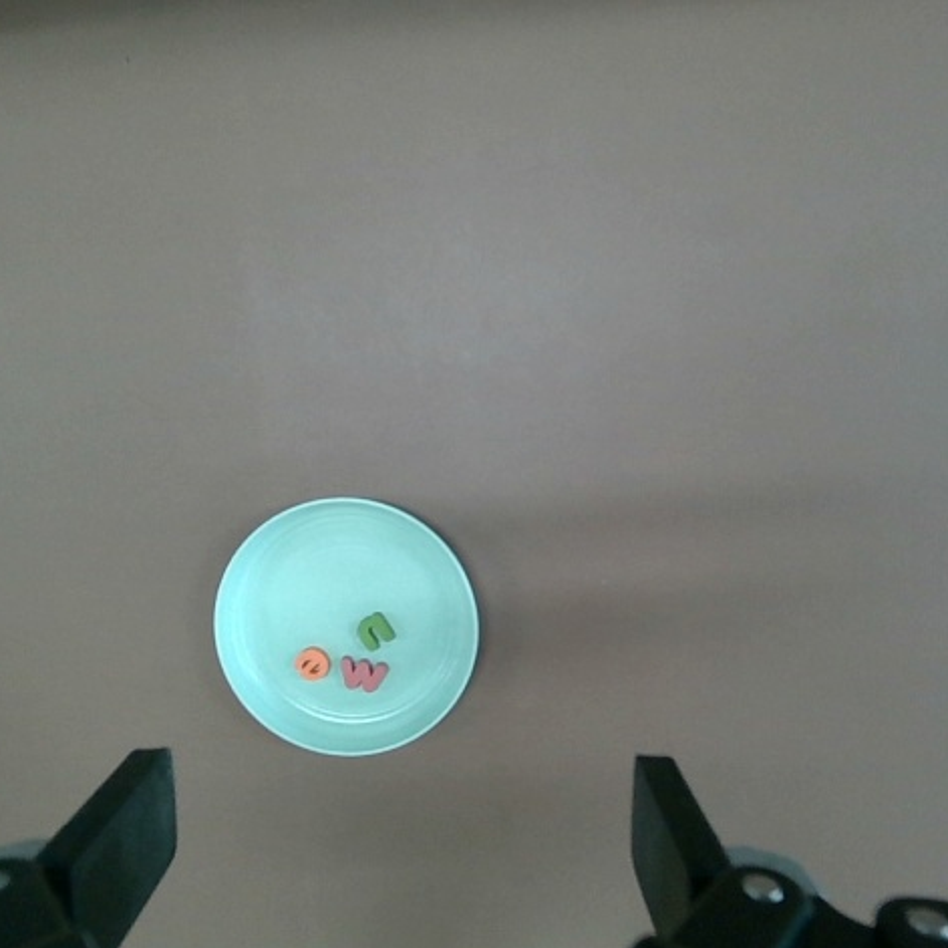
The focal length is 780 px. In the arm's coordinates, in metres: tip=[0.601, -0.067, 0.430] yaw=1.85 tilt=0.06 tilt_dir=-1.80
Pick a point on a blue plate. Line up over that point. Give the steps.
Blue plate: pixel (347, 618)
Going straight down, the gripper lands at: (472, 516)
Error right in the image ≈ -0.098 m
Error up in the image ≈ -0.079 m
Image right, in the arm's axes = (cos(yaw), sin(yaw)) = (cos(1.85), sin(1.85)) = (-0.276, 0.961)
Image up, in the arm's axes = (-sin(yaw), cos(yaw)) = (-0.961, -0.276)
Move = error right × image right + error up × image up = -0.098 × (-0.276, 0.961) + (-0.079) × (-0.961, -0.276) = (0.103, -0.072) m
Goal = tip + move = (0.601, -0.067) + (0.103, -0.072) = (0.704, -0.139) m
Distance to move = √(0.103² + (-0.072)²) = 0.126 m
Lined up before the move (within 0.02 m)? 0.126 ≥ 0.02, so no
